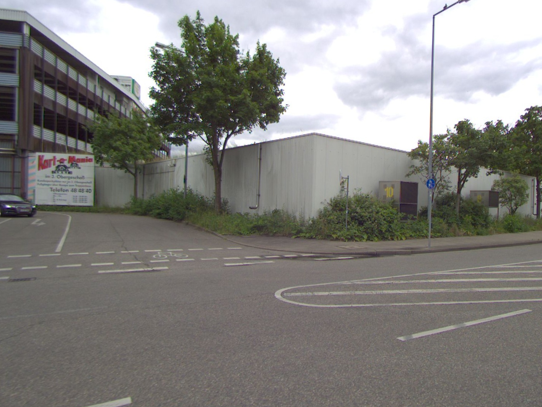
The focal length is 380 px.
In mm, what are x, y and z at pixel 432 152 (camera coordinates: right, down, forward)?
(9144, -2774, 20564)

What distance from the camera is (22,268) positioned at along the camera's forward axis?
8.85 metres

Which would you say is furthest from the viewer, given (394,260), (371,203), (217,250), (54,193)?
(54,193)

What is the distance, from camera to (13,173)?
36467 mm

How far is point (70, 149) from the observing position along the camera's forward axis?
124 feet

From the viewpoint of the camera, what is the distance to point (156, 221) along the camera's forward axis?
2225 cm

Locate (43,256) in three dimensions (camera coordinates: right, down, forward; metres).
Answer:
(-5.92, 1.35, 10.47)

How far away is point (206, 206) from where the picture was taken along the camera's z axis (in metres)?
23.4

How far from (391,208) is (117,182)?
2800 centimetres

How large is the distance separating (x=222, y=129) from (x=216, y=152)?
1575mm

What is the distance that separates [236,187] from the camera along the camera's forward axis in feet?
75.8

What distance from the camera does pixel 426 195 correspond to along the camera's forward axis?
19.0 m

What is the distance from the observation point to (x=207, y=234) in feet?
56.2

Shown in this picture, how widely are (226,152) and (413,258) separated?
15.5 m

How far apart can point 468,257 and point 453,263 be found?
5.05 ft

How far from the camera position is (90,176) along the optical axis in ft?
117

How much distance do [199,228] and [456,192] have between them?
50.9ft

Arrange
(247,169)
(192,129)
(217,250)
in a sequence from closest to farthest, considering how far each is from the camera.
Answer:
(217,250) < (192,129) < (247,169)

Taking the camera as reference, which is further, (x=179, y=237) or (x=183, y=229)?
(x=183, y=229)

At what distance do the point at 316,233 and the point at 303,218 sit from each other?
1105mm

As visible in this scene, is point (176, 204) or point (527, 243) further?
point (176, 204)

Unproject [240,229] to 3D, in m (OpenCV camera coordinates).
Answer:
(-1.40, 1.20, 17.79)

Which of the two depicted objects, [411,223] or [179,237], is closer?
[179,237]
